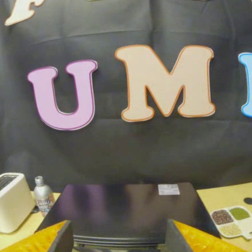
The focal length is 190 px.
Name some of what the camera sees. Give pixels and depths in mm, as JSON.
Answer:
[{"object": "white slot toaster", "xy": [3, 202], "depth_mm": 422}, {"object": "black toaster oven", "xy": [125, 208], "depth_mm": 342}, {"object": "small metal bottle", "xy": [43, 196], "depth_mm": 492}]

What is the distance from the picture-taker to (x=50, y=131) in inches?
28.81

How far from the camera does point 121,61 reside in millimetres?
645

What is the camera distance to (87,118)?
704 mm

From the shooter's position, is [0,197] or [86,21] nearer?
[0,197]

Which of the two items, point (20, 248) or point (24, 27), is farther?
point (24, 27)

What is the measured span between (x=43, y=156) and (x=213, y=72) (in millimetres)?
797

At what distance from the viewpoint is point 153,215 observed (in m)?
0.314

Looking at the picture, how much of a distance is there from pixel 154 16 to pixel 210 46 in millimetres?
246

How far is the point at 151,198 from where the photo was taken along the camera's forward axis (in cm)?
37.7

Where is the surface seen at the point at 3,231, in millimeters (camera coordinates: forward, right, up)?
(400, -387, -361)

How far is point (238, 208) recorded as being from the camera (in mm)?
503

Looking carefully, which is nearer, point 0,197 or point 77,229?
point 77,229

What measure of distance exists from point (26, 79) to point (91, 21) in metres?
0.384

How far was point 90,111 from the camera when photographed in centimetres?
69.7

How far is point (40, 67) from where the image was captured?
2.247 feet

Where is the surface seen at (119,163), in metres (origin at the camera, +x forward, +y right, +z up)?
(0.724, -0.024, -0.168)

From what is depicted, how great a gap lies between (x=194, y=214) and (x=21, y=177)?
55.8cm
